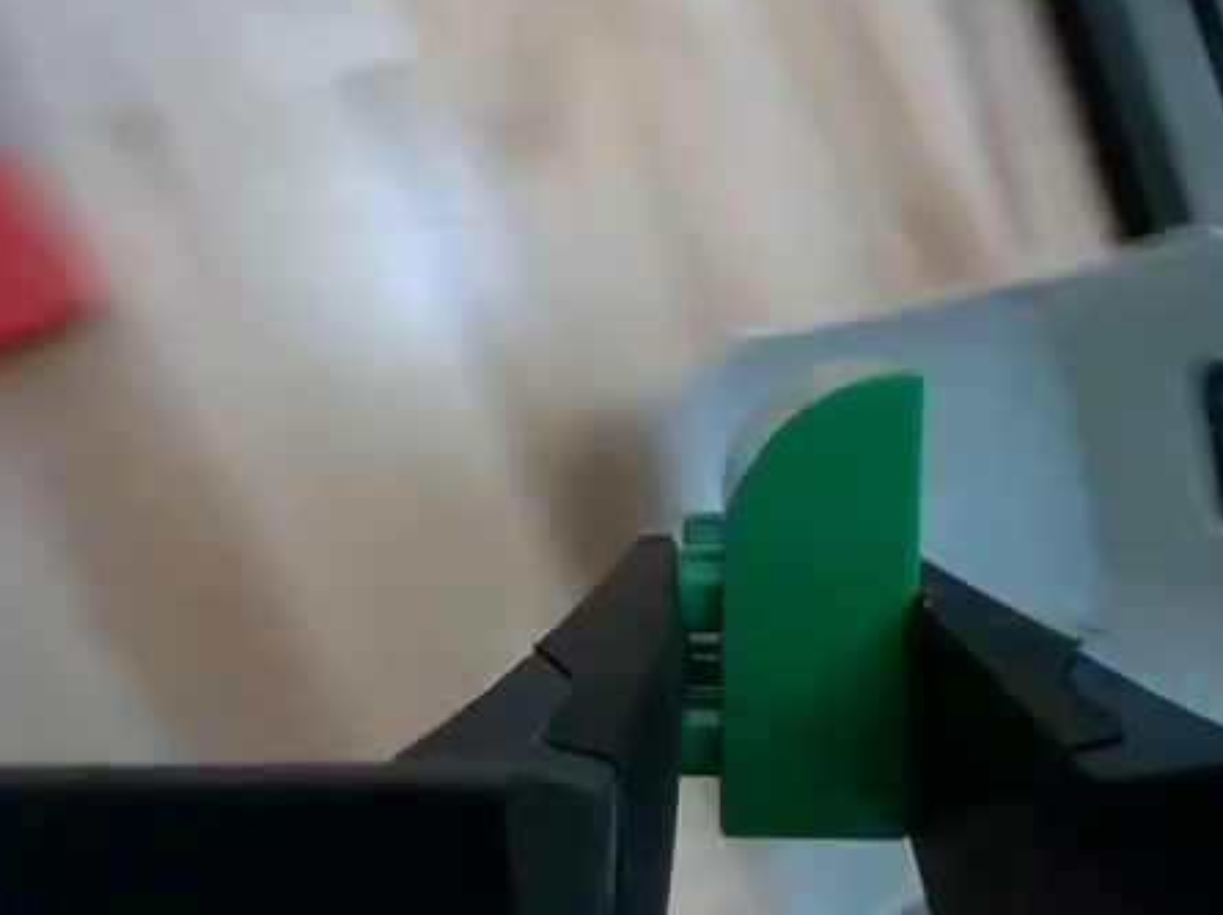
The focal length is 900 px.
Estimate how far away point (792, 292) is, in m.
0.29
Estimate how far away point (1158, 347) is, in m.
0.29
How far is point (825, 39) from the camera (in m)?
0.29
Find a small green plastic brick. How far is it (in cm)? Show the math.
Position in the image: (817, 600)
Endpoints: (794, 839), (800, 410)
Span in pixels = √((800 - 794)² + (839 - 410)²) = 429 px
Actual span ≈ 4.2 cm
Distance = focal length · actual span / span in pixels = 900 · 4.2 / 429 = 8.8 cm
